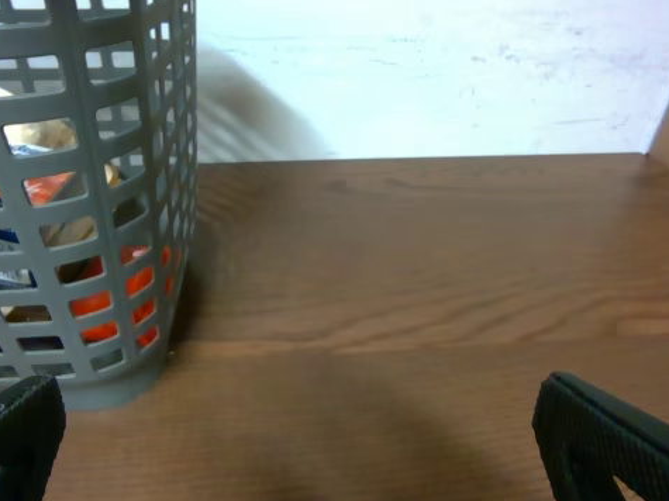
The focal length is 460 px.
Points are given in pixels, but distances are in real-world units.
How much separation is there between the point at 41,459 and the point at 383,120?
59.0 cm

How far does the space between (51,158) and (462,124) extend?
1.830 feet

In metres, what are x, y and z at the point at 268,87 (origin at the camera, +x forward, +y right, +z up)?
(0.566, -0.083, 0.204)

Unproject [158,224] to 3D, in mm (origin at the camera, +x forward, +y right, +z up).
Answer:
(238, -95, 14)

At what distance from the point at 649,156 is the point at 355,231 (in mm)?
482

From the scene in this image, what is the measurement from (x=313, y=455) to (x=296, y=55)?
1.493ft

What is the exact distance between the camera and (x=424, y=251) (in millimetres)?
455

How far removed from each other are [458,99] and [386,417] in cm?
45.6

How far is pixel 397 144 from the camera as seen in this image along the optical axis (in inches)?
24.97

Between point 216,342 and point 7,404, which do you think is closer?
point 7,404

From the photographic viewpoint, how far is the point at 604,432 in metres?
0.071

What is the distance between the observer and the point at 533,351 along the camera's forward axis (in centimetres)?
35.0

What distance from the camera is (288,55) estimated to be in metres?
0.547

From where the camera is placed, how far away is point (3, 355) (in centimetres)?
22.8

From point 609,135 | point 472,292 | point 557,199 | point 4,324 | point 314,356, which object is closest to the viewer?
point 4,324

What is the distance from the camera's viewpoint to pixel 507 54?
58.5 cm

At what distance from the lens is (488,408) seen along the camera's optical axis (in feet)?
1.001

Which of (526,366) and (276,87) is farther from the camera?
(276,87)

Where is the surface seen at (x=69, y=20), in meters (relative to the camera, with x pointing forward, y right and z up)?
(0.147, -0.090, 0.078)

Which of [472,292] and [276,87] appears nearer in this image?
[472,292]

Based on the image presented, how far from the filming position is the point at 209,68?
21.37 inches

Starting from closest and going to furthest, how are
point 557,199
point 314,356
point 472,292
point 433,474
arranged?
point 433,474, point 314,356, point 472,292, point 557,199

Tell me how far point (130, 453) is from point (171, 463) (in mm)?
26
